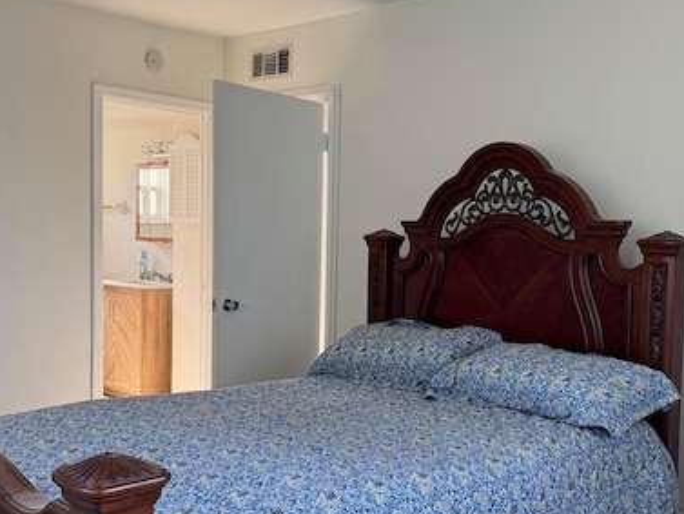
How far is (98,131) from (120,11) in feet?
2.24

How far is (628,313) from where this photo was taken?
3.13 metres

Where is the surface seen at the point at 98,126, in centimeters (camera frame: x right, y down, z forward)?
(-139, -74, 484)

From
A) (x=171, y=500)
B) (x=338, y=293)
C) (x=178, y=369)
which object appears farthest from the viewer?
(x=178, y=369)

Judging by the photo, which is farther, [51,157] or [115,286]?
[115,286]

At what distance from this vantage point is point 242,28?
5.06m

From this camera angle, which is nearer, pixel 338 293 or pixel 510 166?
pixel 510 166

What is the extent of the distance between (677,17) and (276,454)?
237 centimetres

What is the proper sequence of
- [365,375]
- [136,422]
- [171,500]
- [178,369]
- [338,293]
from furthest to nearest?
1. [178,369]
2. [338,293]
3. [365,375]
4. [136,422]
5. [171,500]

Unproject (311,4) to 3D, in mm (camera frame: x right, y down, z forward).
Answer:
(-158, -1344, 4453)

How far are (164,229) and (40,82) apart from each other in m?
2.63

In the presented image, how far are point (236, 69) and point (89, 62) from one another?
3.03ft

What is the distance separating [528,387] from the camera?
2800 millimetres

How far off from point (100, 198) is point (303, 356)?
1.49 m

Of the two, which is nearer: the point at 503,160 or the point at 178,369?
the point at 503,160

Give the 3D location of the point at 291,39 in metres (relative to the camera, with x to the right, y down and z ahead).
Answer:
(-0.29, -1.28, 4.92)

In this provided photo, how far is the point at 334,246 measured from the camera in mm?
4599

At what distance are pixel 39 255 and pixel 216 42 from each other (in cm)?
177

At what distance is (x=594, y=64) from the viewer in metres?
3.50

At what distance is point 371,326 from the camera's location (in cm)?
373

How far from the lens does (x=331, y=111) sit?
15.2 feet

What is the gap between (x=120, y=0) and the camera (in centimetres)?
454

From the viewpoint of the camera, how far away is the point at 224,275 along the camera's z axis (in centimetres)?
420
